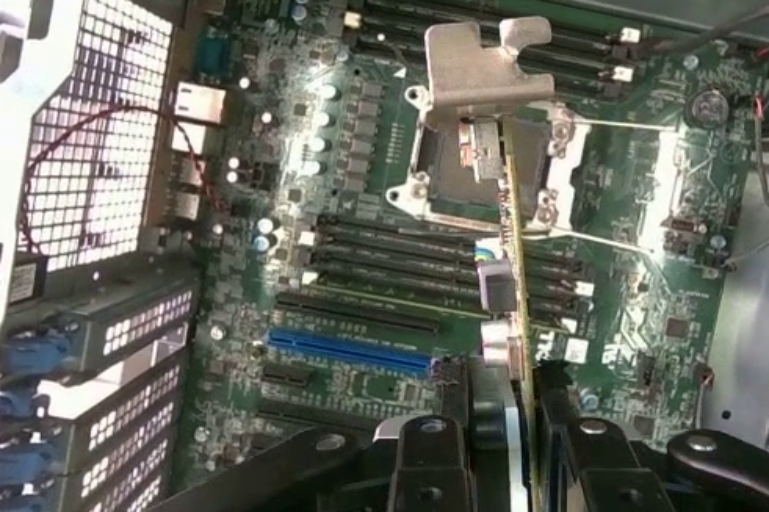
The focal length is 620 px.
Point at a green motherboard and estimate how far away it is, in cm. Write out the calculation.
Location: (318, 263)
Edge pixels: (199, 215), (719, 297)
Apparent span = √((719 − 199)² + (297 − 215)²) = 526 px
Actual span ≈ 28.9 cm
Depth = focal length × actual span ÷ apparent span = 620 × 28.9 ÷ 526 = 34.1 cm
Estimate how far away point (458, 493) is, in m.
0.083
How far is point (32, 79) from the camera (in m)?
0.195
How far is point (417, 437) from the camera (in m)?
0.102
